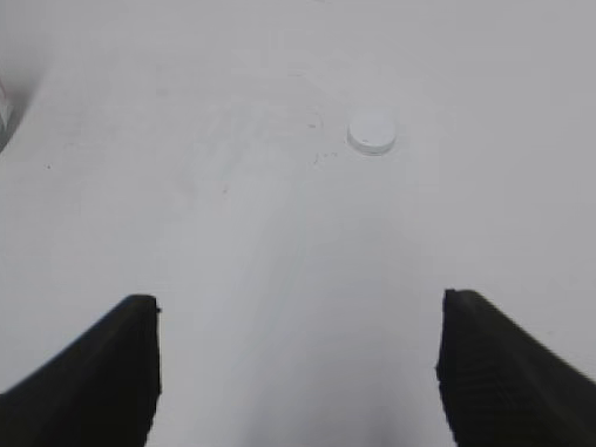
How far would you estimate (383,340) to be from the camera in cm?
37.5

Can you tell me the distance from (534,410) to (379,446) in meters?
0.280

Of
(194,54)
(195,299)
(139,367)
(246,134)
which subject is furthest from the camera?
(194,54)

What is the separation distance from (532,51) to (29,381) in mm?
571

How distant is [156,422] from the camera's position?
1.107ft

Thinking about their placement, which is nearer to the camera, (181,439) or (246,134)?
(181,439)

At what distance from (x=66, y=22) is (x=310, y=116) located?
0.244m

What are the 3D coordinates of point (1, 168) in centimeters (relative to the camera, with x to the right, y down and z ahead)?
(-21.9, -4.1, 43.3)

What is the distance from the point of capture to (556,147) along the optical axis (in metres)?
0.484

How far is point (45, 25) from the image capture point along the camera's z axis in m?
0.527

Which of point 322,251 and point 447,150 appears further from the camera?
point 447,150

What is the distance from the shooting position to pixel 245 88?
499 mm

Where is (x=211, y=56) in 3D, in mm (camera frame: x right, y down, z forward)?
(-77, -150, 519)

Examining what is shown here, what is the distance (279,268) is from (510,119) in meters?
0.253

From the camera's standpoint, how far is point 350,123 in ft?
1.571

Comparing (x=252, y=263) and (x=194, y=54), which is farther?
(x=194, y=54)

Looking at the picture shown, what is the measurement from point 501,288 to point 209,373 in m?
0.208

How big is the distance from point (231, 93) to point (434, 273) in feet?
0.757

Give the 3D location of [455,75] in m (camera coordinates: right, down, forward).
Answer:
(0.145, -0.136, 0.527)

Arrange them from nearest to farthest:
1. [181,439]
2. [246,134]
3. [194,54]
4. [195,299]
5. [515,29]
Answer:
[181,439] < [195,299] < [246,134] < [194,54] < [515,29]

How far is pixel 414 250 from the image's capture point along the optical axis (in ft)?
1.365

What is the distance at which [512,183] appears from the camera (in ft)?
1.502

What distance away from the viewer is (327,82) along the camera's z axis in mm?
510
